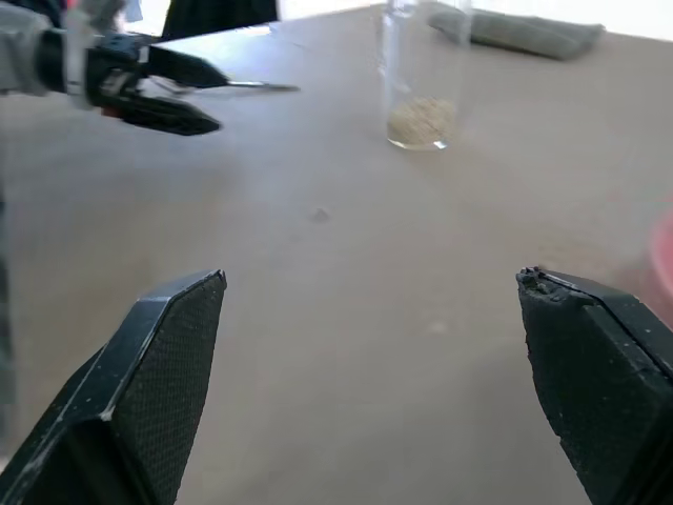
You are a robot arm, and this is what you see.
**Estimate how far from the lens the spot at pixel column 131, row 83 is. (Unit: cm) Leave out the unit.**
32.6

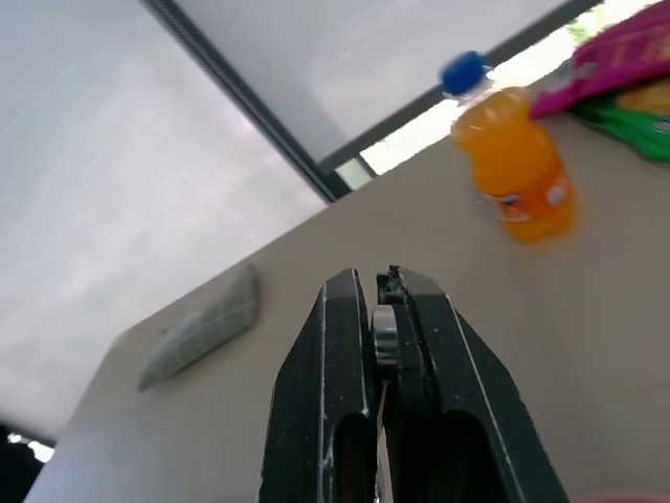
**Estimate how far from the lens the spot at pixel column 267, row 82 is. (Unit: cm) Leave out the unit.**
73.9

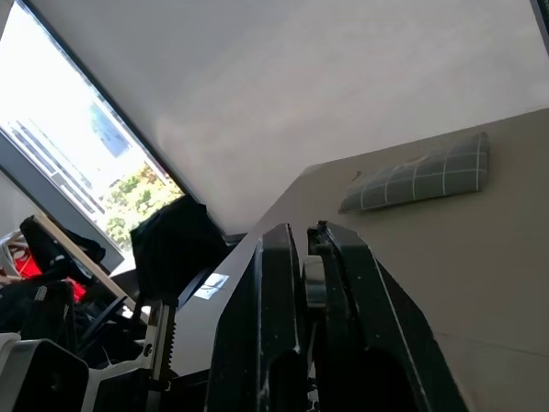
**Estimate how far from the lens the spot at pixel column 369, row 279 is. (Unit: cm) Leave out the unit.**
7.0

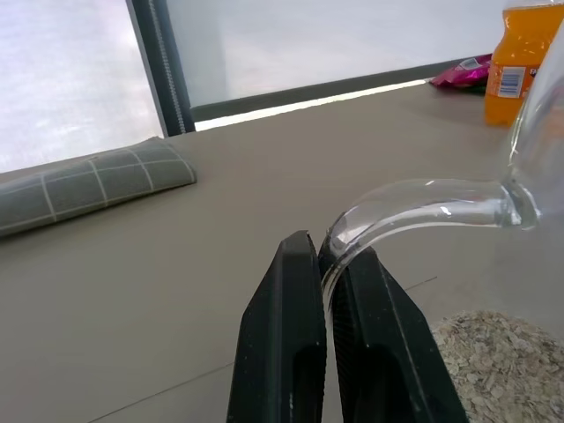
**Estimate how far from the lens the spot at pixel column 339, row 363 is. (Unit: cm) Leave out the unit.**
7.3

